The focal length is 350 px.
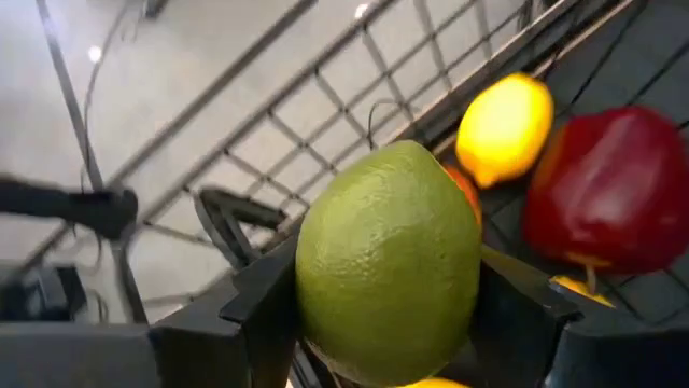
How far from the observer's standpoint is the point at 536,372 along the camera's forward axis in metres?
0.065

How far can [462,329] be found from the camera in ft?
0.264

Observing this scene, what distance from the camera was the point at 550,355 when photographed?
0.061 meters

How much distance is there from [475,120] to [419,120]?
0.137 feet

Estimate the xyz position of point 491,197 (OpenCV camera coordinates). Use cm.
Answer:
(9.5, 0.0, 23.0)

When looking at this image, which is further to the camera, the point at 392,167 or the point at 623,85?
the point at 623,85

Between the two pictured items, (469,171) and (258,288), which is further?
(469,171)

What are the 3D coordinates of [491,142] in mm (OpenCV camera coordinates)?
(82, -31, 197)

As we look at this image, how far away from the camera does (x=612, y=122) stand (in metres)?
0.168

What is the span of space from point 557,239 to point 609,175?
1.51 inches

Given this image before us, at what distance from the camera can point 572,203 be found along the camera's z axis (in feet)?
0.550

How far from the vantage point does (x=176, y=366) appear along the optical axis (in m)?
0.041

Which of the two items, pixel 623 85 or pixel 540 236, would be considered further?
pixel 623 85

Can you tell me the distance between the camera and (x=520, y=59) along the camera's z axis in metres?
0.226

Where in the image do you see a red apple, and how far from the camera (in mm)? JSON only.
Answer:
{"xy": [612, 189], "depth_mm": 159}

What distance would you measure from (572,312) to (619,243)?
13.1 centimetres

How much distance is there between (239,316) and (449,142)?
0.689 ft

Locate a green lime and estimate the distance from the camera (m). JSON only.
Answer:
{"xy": [389, 259], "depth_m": 0.073}

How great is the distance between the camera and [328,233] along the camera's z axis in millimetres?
79
